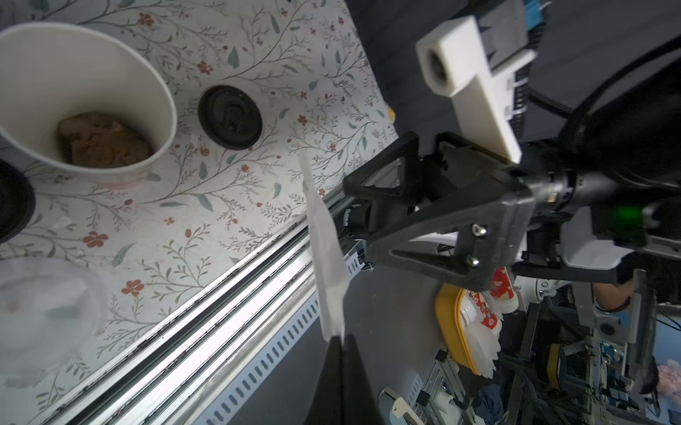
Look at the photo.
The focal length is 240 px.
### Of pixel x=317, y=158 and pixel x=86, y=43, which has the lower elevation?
pixel x=317, y=158

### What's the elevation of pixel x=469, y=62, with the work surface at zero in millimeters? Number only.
330

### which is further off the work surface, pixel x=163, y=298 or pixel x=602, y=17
pixel x=602, y=17

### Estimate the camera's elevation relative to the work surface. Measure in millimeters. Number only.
377

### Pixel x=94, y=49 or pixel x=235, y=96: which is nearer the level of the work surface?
pixel x=235, y=96

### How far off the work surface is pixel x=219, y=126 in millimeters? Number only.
20

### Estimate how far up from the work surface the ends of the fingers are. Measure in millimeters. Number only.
299

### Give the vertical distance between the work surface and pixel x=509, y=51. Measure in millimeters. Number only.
342

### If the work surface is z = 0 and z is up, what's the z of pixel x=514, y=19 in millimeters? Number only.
347

